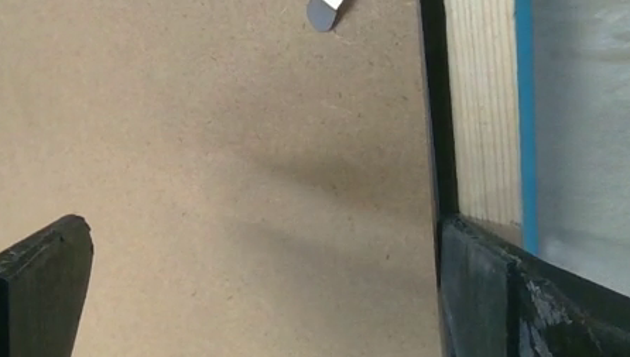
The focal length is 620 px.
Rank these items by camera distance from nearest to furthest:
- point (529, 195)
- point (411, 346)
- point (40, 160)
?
point (529, 195) < point (411, 346) < point (40, 160)

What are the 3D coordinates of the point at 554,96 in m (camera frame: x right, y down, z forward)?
(0.056, -0.019, 0.149)

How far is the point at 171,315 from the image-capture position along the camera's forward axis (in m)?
0.214

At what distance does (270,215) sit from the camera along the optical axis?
0.179 meters

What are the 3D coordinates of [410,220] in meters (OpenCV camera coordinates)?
(0.024, 0.011, 0.157)

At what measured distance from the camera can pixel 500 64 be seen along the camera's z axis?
131 mm

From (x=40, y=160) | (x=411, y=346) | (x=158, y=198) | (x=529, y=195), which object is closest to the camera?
(x=529, y=195)

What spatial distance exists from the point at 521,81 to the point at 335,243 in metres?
0.066

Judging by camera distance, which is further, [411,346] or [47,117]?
[47,117]

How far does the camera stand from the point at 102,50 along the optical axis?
0.193m

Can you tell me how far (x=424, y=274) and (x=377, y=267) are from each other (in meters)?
0.013

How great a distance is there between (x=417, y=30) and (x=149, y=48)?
0.085m

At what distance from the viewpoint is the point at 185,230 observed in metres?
0.199

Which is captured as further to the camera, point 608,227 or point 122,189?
point 122,189

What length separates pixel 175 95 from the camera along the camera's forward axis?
18.3cm

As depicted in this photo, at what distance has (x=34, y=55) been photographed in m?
0.210

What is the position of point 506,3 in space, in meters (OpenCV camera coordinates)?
(0.039, -0.036, 0.127)

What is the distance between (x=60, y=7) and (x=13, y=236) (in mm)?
106

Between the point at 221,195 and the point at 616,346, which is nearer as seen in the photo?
the point at 616,346

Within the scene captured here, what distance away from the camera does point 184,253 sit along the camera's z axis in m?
0.202

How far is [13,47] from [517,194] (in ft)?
0.589

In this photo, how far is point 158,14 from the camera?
0.584 ft

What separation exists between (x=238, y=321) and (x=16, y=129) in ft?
0.376
